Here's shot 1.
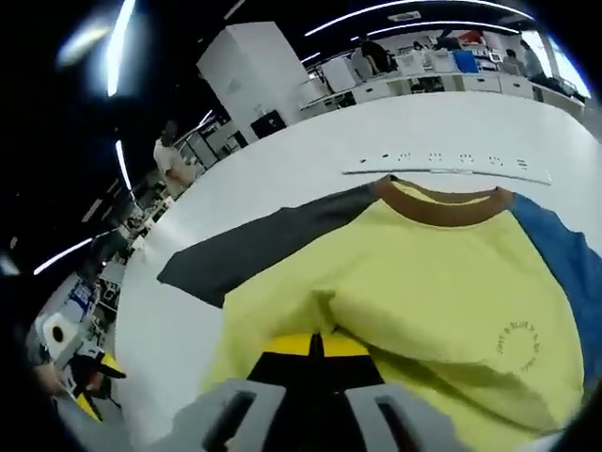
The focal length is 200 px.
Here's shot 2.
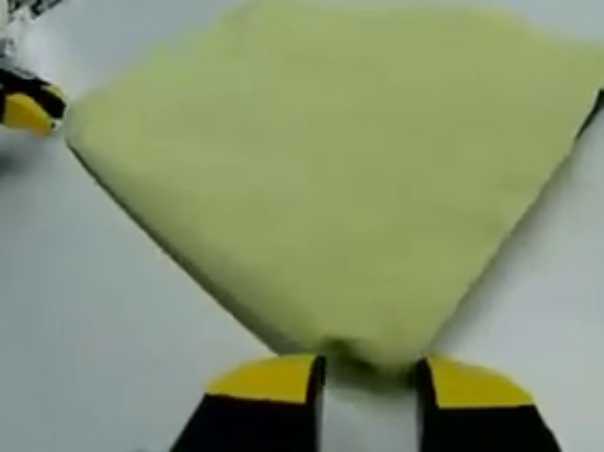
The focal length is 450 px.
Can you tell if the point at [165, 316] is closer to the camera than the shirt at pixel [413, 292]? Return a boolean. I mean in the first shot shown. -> False
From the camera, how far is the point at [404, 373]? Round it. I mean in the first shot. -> 8 cm
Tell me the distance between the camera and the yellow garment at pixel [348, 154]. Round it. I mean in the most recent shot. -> 19 cm
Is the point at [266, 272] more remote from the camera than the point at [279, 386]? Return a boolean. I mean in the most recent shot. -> True
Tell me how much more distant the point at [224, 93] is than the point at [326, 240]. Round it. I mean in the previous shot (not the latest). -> 199 cm
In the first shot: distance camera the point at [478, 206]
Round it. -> 12 cm
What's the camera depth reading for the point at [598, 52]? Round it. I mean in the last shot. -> 18 cm
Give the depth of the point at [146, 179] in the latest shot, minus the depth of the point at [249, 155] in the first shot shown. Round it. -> -56 cm
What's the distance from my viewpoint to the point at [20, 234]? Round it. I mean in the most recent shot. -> 26 cm
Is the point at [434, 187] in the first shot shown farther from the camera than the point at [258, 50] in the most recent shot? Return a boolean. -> False
